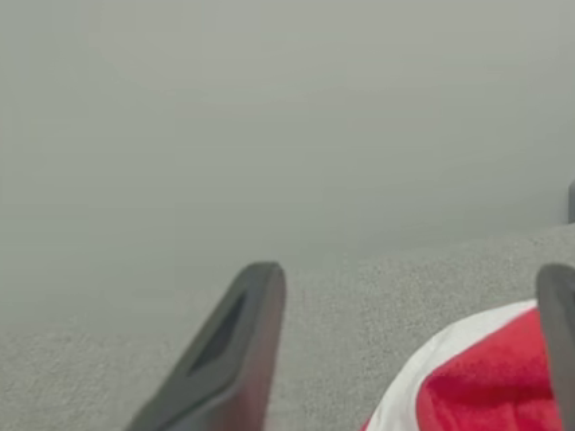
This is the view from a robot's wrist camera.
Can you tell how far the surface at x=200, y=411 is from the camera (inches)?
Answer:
3.0 in
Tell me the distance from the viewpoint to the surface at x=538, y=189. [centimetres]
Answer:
62.3 cm
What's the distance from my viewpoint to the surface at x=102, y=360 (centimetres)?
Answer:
34.2 cm
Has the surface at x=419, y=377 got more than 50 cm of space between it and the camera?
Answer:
No
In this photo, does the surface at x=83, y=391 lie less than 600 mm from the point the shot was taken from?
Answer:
Yes
